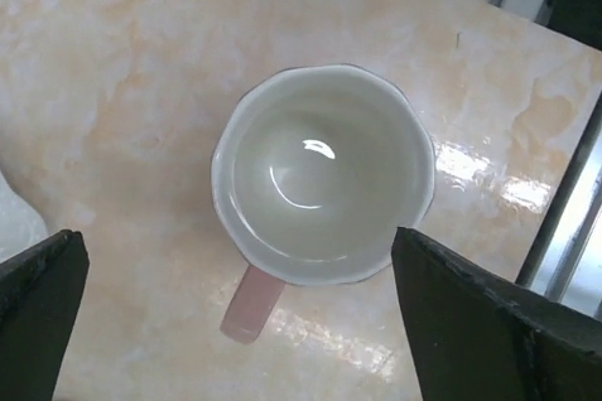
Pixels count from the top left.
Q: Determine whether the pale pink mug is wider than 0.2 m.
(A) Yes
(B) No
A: B
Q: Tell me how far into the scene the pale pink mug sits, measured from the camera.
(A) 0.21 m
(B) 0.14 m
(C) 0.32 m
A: C
